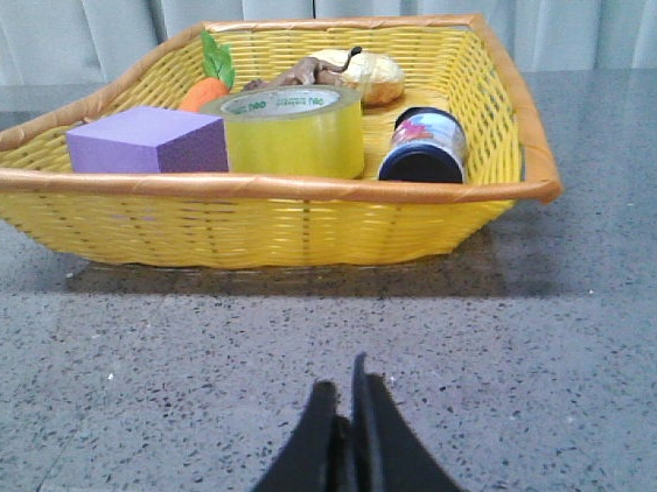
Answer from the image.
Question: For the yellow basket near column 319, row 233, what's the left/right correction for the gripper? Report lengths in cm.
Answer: Best guess: 1.3cm left.

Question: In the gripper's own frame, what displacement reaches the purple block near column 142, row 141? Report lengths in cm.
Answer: It's 10.3cm left, 2.8cm up and 19.5cm forward.

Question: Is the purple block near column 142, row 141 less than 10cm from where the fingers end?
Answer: no

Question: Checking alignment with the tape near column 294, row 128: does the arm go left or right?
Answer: Confirmed: left.

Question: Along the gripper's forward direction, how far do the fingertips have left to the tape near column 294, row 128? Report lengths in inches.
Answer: Approximately 10.3in.

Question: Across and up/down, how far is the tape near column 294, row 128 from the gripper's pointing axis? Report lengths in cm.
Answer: It's 3.2cm left and 2.6cm up.

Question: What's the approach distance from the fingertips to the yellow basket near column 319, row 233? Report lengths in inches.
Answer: About 6.5in, forward only.

